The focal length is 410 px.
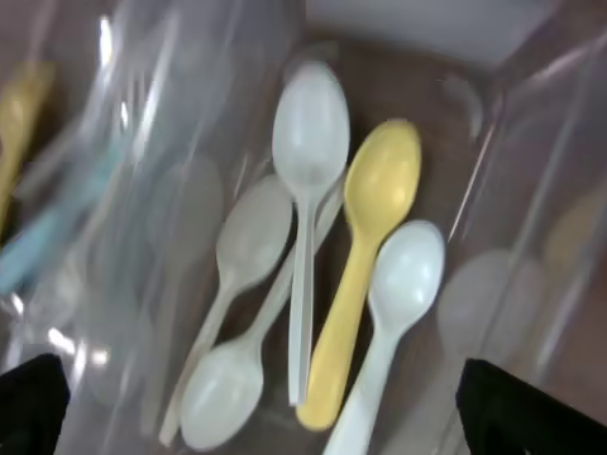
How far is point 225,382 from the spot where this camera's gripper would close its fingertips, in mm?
151

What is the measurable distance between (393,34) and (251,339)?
0.178m

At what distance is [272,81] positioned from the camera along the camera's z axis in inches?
8.62

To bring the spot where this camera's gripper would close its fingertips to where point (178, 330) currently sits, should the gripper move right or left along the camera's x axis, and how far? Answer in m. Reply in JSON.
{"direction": "left", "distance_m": 0.063}

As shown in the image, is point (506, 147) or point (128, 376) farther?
point (128, 376)

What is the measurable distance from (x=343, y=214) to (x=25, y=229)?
7.60 inches

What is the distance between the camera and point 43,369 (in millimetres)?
80

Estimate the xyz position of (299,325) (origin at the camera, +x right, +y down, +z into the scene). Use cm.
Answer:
(-0.3, 5.4, 22.6)

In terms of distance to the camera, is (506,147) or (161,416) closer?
(506,147)

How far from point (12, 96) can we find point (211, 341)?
18.9cm

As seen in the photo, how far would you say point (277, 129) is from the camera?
0.209 meters

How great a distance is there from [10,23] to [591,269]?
0.349 m

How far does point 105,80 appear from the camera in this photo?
22.7 centimetres

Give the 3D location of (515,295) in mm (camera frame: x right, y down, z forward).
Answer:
(105, 34, 216)

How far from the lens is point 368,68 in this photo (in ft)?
0.704

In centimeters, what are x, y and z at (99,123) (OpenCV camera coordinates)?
(-12.0, -6.1, 22.9)

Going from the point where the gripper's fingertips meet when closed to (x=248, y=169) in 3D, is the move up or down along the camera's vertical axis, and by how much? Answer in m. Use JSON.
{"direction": "up", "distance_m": 0.066}

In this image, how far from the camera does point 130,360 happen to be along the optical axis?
0.777 feet

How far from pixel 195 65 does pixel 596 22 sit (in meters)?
0.197

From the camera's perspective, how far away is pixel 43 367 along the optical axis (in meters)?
0.081

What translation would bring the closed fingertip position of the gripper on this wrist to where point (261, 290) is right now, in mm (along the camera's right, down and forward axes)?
(-14, 0, 133)

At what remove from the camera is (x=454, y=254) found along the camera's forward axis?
21.7 centimetres

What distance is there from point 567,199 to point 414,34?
11.0 cm

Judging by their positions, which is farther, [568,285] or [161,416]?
[161,416]

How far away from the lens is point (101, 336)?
0.237m
